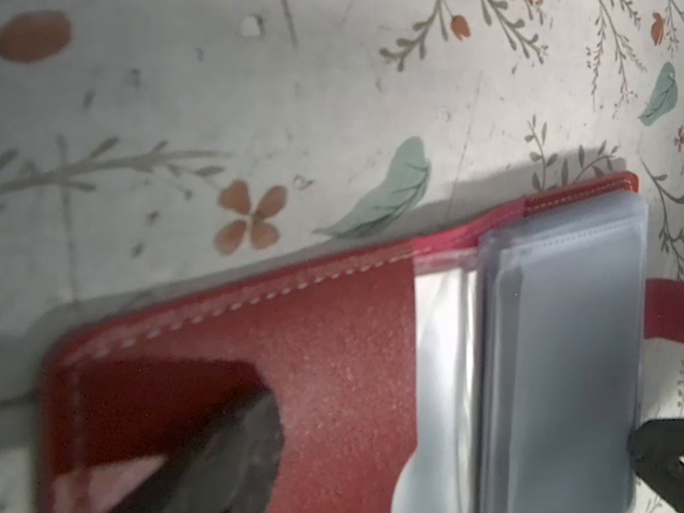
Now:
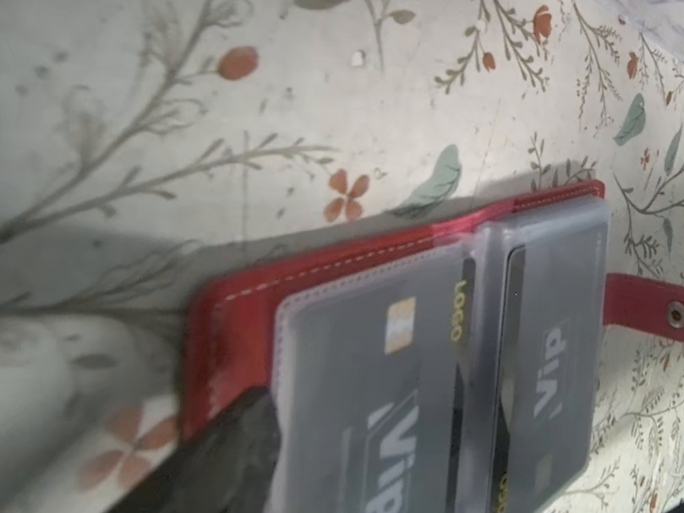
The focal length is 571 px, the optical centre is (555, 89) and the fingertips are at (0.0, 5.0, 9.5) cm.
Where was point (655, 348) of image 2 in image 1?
out of view
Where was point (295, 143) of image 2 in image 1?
[153, 149]
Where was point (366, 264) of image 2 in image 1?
[299, 298]
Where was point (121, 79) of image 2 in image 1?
out of view
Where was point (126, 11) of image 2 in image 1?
out of view
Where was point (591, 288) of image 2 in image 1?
[632, 302]
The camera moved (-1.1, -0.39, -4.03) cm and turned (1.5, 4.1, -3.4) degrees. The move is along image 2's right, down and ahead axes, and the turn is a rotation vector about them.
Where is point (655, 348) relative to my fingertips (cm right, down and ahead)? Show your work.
In image 1: out of view, so can't triangulate
Depth ≈ 32.2 cm
Right of the camera ≈ 5.6 cm
Down from the camera ≈ 13.7 cm
Offset = (right, down, depth) - fingertips = (5.6, 13.7, 32.2) - (0.0, 5.0, 9.5) = (5.6, 8.7, 22.7) cm
Would the fingertips close on that exact spot? no
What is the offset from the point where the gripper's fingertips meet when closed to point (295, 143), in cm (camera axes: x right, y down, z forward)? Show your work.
In image 1: (153, 149)
Lens distortion: small
Without the rotation = (153, 149) rotated by (-1.5, -4.1, 3.4) degrees = (84, 141)
Shift in x = 84 - 295 = -211 px
Pixels from centre = 84 - 555 = -471 px
Depth = (focal length × move right - pixels from centre × move ahead) / shift = (571 × (-1.1) - (-471) × (-4.03)) / (-211) = (-628.1 - 1898.13) / (-211) = -2526.23 / (-211) = 12.0 cm
Right of the camera = (x - centre x) × depth / focal length = (295 - 555) × 12.0 / 571 = -5.5 cm
Down from the camera = (y - centre y) × depth / focal length = (143 - 89) × 12.0 / 571 = 1.1 cm
Offset = (right, down, depth) - fingertips = (-5.5, 1.1, 12.0) - (0.0, 5.0, 9.5) = (-5.5, -3.9, 2.5) cm
Would the fingertips close on that exact spot? no
